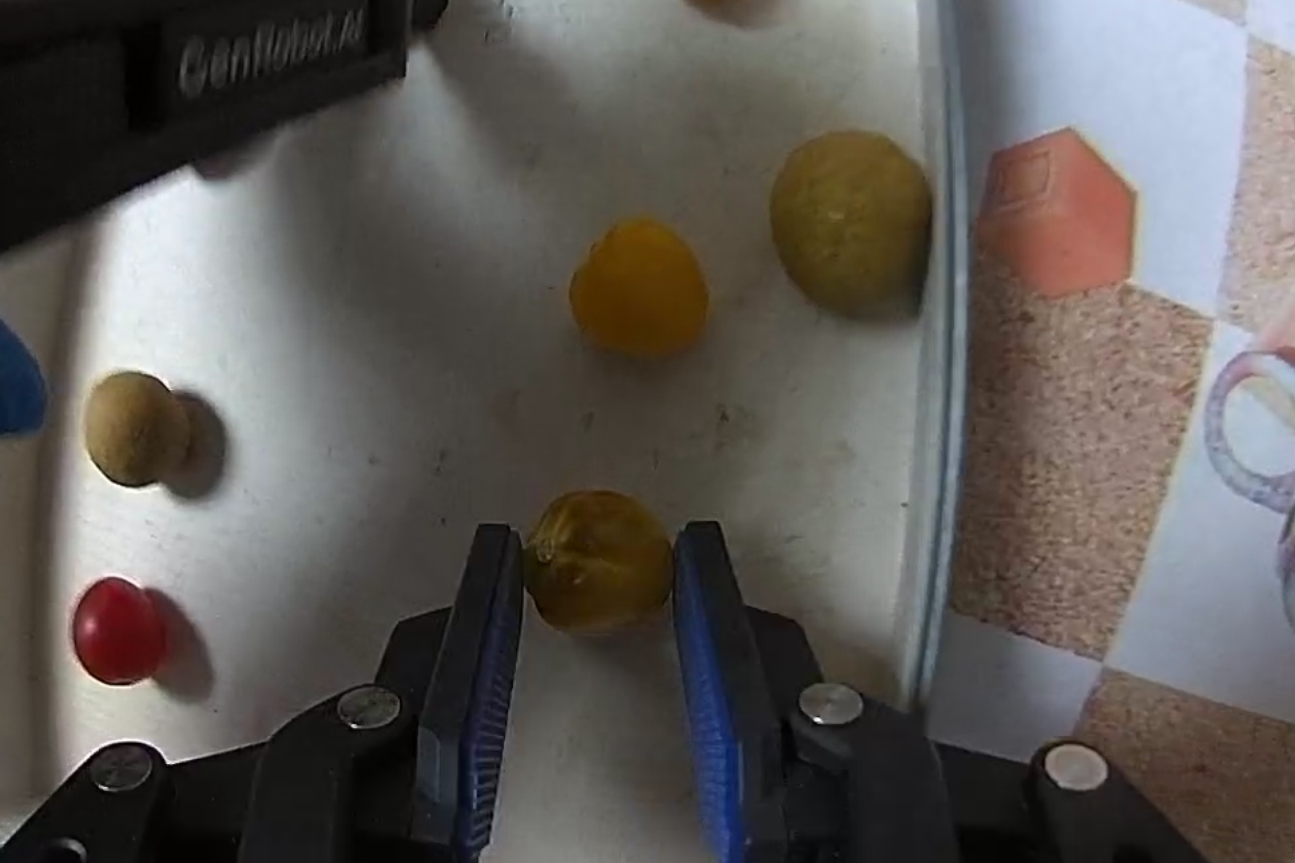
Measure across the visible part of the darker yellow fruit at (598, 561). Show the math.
True span ~ 2.2 cm
Edge pixels: (598, 489), (598, 632)
Span in the image = 632 - 489 = 143 px
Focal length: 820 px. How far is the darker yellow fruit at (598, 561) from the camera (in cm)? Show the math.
Distance = focal length * true span / span in the image = 820 * 2.2 / 143 = 12.6 cm
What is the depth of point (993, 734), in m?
0.116
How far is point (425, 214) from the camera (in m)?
0.156
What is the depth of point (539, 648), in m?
0.136
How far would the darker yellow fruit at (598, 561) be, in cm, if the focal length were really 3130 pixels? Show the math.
Distance = focal length * true span / span in the image = 3130 * 2.2 / 143 = 48.2 cm
